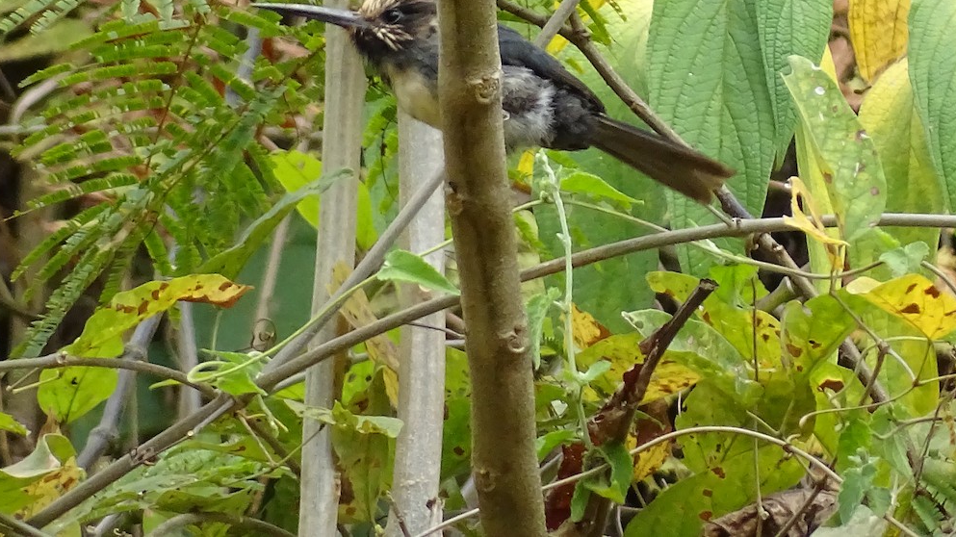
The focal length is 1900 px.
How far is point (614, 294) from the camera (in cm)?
66.7
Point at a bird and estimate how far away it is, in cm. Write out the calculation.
Position in the image: (521, 86)
Edges: (254, 2), (722, 183)
Apparent size = sqrt((722 - 254)**2 + (183 - 2)**2) = 502 px
Actual size ~ 19.8 cm
Distance = focal length * actual size / apparent size = 1900 * 19.8 / 502 = 74.9 cm
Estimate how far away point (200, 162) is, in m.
0.636
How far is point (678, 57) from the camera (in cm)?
62.9
